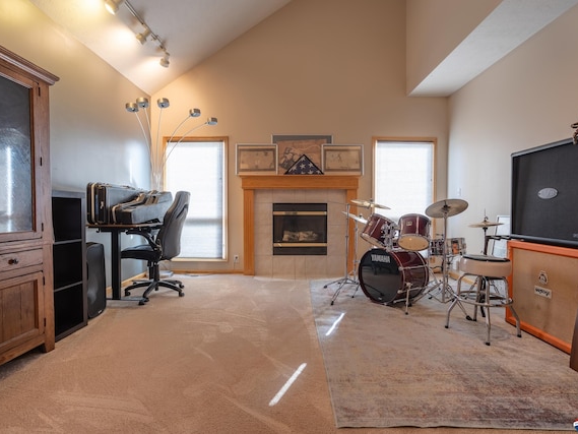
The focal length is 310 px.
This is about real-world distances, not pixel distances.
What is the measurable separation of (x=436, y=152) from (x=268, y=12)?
3106mm

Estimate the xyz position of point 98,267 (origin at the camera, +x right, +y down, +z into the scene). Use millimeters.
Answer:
(-1696, 453, 2835)

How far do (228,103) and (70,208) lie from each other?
2.67 metres

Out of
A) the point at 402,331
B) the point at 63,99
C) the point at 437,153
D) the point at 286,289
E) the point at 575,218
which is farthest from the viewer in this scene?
the point at 437,153

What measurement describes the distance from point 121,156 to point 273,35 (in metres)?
2.67

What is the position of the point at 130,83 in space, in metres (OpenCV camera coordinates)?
(-2.01, -1.69, 4.03)

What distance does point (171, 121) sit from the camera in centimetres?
456

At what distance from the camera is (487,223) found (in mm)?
2899

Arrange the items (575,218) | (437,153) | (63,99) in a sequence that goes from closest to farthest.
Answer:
(575,218)
(63,99)
(437,153)

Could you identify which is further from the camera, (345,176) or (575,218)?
(345,176)

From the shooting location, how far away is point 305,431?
1305 millimetres

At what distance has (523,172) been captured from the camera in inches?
96.5

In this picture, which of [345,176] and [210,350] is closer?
[210,350]

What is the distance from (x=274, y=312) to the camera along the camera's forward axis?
9.36 ft

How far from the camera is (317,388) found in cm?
161

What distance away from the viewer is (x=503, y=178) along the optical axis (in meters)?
3.27

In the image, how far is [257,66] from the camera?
14.8 ft

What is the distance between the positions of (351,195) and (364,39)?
225 centimetres

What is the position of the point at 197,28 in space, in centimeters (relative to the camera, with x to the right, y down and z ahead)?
(-109, -224, 377)

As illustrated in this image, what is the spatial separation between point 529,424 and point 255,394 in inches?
48.8

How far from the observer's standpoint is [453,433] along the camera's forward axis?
4.22 ft

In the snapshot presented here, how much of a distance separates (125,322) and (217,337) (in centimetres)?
90

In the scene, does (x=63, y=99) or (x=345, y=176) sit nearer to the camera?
(x=63, y=99)
